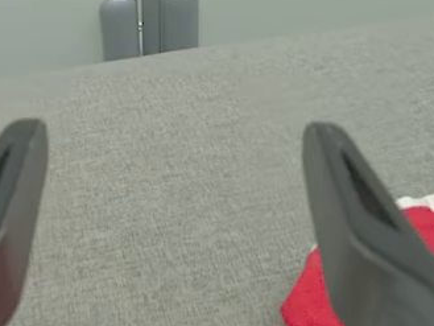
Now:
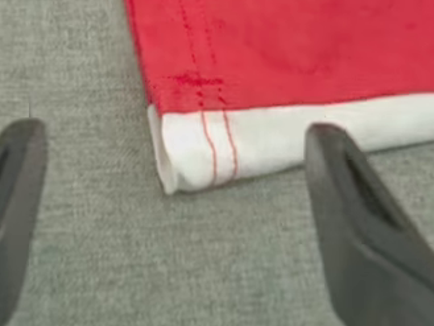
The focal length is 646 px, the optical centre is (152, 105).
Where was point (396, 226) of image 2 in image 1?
on the gripper
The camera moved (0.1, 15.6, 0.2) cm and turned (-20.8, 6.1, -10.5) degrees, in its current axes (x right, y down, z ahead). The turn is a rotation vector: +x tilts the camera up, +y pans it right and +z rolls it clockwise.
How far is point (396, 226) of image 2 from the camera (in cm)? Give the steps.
Same point in image 1: it moves with the camera, so can't triangulate
Depth ≈ 8.2 cm
